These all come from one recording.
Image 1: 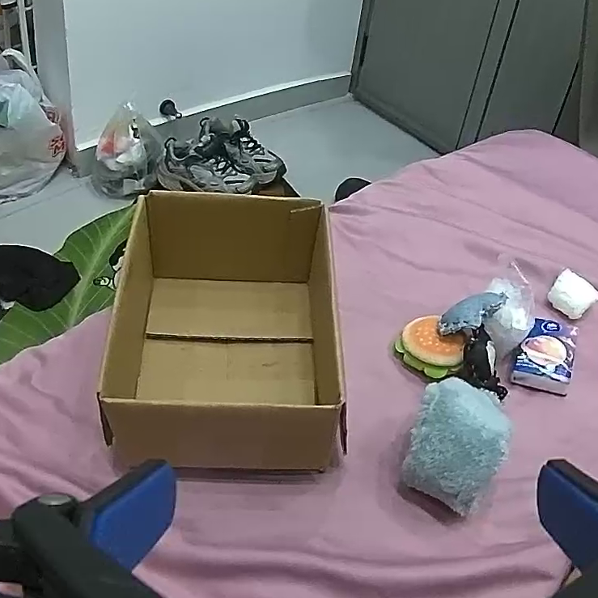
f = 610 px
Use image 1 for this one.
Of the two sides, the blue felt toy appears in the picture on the right.
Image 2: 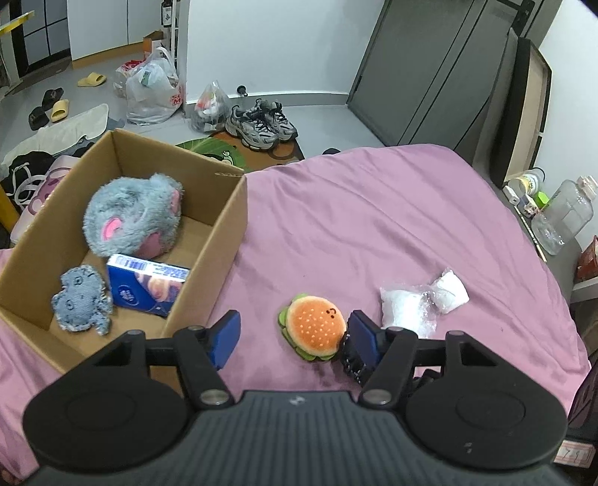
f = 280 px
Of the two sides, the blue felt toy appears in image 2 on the left.
